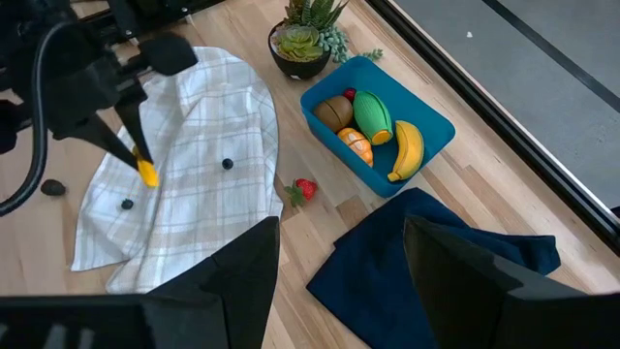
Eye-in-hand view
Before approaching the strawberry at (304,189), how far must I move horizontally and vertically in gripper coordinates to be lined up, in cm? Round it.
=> left by 3 centimeters, down by 11 centimeters
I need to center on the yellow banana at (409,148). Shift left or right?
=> right
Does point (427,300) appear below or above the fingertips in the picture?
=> below
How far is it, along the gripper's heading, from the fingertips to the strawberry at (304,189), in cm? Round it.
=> 29 centimeters
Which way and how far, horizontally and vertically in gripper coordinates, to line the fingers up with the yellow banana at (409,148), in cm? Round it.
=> right by 12 centimeters, down by 6 centimeters
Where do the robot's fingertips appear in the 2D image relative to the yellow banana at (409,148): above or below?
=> below
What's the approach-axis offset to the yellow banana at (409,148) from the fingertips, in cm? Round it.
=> 33 centimeters
